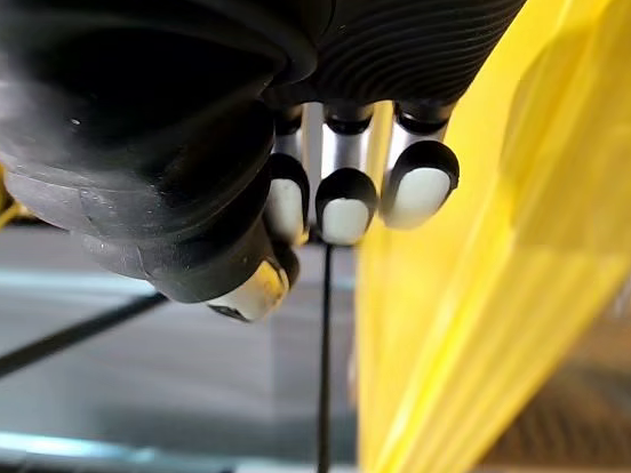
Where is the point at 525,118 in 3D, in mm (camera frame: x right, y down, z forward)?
(74, -42, 129)

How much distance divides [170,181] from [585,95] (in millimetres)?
132

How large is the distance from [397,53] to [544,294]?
129 mm

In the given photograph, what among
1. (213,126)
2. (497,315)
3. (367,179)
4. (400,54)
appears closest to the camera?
(213,126)

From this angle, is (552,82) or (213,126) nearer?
(213,126)

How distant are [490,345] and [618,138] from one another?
10.2 centimetres

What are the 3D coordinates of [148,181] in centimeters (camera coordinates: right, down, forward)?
(-2.6, -0.9, 5.2)

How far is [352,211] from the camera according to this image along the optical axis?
0.12 metres

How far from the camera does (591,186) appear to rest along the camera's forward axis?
0.425ft

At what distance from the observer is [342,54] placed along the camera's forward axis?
0.07 meters

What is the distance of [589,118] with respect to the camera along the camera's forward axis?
0.391ft

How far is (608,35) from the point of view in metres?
0.11

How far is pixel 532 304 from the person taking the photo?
15.7cm

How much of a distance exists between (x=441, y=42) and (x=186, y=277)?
0.07 m

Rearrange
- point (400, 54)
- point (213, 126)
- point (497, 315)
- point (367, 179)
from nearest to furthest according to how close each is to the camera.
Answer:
point (213, 126) < point (400, 54) < point (367, 179) < point (497, 315)

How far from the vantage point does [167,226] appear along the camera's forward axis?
61 millimetres

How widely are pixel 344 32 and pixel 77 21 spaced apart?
47 millimetres

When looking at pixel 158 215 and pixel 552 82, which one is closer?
pixel 158 215

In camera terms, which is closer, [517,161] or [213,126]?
[213,126]

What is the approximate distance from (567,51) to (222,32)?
11.9 cm

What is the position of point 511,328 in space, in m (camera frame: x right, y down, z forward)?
(0.090, 0.042, 0.166)

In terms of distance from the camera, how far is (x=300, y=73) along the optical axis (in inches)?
2.44

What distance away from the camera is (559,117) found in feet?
0.41
